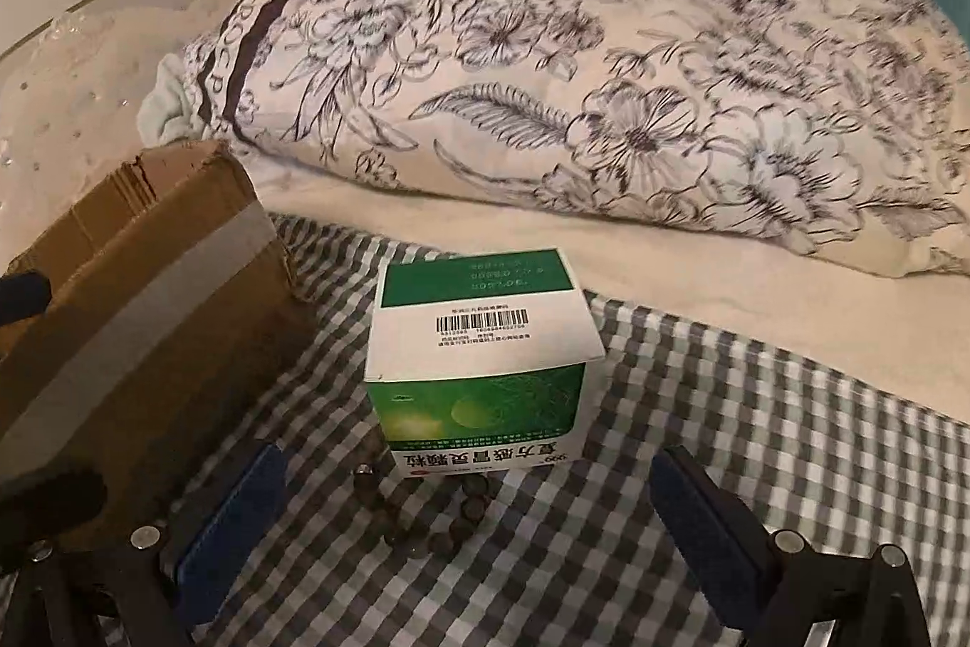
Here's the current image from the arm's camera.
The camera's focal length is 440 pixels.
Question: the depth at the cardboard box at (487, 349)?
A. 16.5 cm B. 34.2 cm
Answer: A

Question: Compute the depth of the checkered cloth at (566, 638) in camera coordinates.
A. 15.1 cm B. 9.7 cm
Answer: A

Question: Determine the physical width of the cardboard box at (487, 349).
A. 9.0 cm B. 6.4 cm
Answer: A

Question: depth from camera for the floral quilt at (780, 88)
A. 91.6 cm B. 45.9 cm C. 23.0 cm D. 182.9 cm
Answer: C

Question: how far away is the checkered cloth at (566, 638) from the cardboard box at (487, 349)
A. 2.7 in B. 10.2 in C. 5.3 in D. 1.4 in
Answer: C

